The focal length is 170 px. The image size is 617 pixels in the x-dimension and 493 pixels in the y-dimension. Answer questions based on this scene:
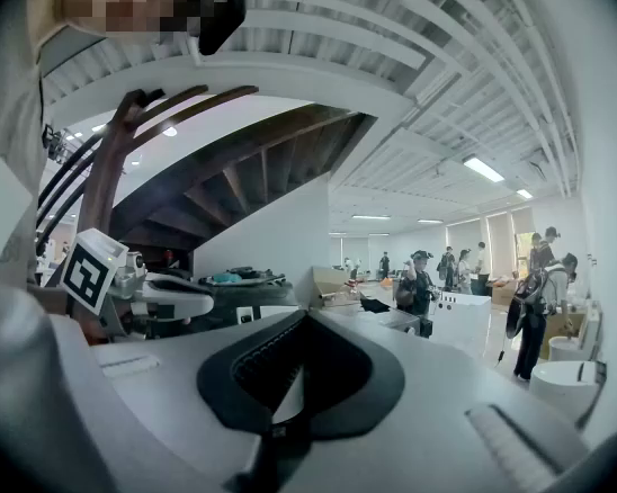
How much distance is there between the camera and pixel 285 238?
84.69 inches

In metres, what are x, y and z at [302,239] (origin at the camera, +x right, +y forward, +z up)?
(-0.082, 2.216, 0.095)

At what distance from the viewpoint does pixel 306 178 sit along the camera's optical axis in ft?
7.043

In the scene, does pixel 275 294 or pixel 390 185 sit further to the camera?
pixel 390 185

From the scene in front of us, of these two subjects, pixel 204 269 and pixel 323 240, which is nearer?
pixel 204 269

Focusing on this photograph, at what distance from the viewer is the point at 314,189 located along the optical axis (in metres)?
2.251

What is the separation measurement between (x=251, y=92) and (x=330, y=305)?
1642 mm

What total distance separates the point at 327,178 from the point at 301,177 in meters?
0.497

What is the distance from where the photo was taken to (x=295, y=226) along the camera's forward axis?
7.174ft

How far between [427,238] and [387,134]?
4.681m

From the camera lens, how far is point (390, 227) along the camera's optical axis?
5067 millimetres

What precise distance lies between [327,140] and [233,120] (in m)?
0.926

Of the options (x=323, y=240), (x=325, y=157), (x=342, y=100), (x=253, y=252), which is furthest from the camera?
(x=323, y=240)

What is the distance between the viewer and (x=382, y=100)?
89.6 centimetres

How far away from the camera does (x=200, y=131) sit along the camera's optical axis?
74.4cm

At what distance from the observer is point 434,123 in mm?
1251

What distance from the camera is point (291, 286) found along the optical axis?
1.087 meters

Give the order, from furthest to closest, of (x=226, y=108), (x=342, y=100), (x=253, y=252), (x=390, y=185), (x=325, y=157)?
(x=390, y=185)
(x=253, y=252)
(x=325, y=157)
(x=342, y=100)
(x=226, y=108)

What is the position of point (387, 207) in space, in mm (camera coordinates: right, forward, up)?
(2052, 4064, 977)

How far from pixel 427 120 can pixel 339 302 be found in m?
2.004

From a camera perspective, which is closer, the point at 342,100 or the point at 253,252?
the point at 342,100

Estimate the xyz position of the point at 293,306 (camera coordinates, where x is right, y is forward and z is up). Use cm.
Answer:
(-8.5, 93.4, -33.7)

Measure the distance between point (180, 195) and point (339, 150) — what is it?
1.740 meters
